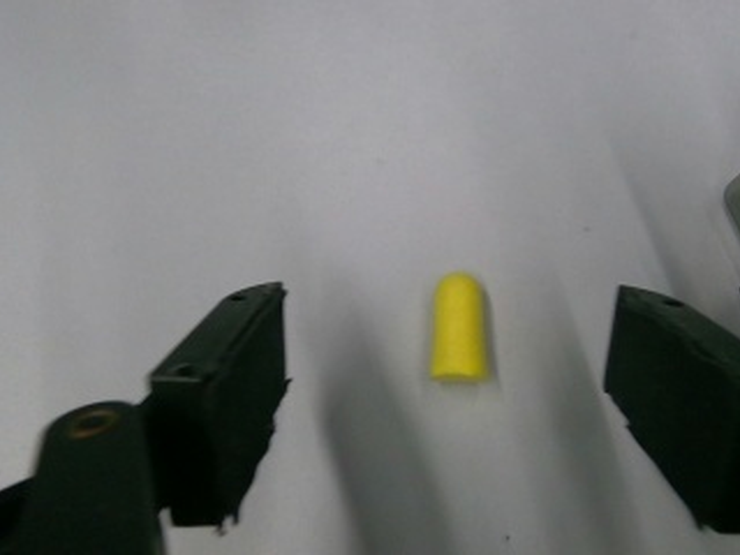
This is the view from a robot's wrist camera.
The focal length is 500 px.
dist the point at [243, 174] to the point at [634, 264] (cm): 10
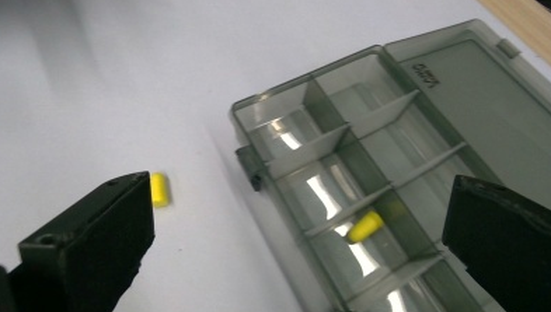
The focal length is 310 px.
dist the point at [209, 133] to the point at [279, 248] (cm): 10
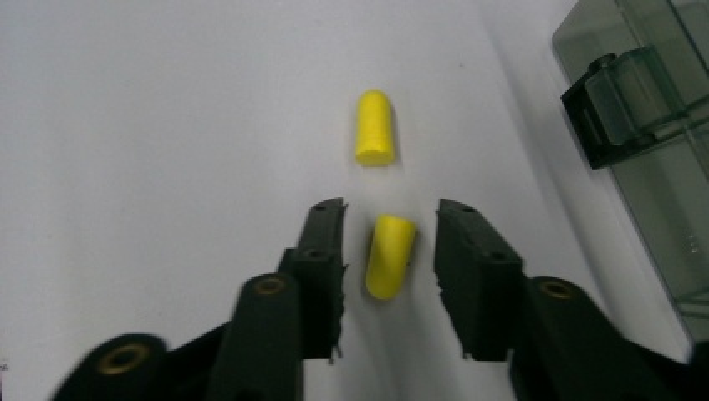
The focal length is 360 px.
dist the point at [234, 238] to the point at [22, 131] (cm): 9
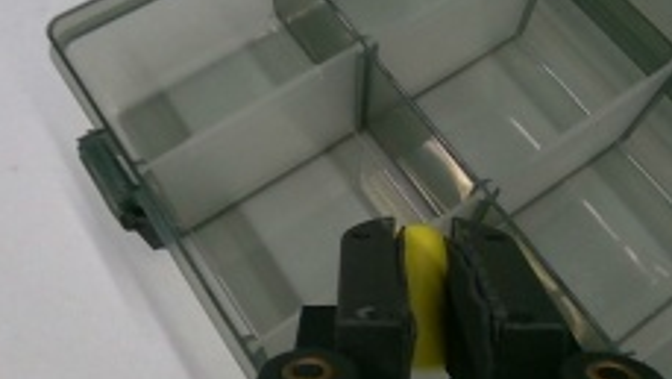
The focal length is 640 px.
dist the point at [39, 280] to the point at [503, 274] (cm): 15
